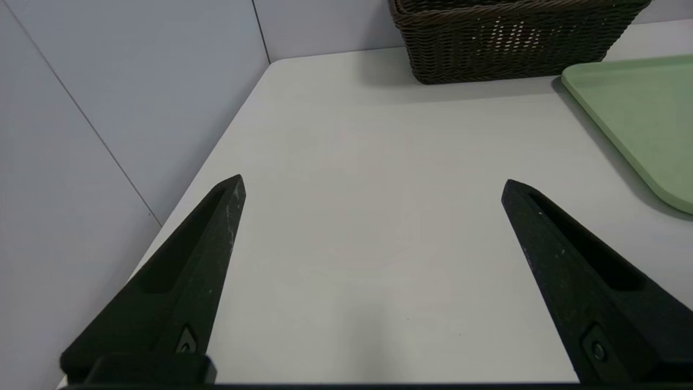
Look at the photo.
Q1. Tell me the distance between the camera and the dark basket seen at [508, 43]. Answer in centimeters. Tell me briefly.
A1. Roughly 41.8 cm from the viewpoint.

Q2. Between the point at [369, 269] and the point at [363, 199], which is nearer the lens? Tell me briefly.
A2. The point at [369, 269].

Q3. What depth does the camera see the point at [126, 197] at, in centimeters? Tell me briefly.
A3. It's roughly 31.1 cm from the lens.

Q4. Range to the point at [445, 206], in centimeters? Tell me briefly.
A4. Roughly 30.2 cm.

Q5. Which is further into the scene, the point at [96, 158] or the point at [510, 43]? Tell me briefly.
A5. The point at [510, 43], I'd say.

Q6. what is distance of the point at [354, 199] to the camera
Answer in centimeters. Tell me briefly.
A6. The point at [354, 199] sits about 32.5 cm away.

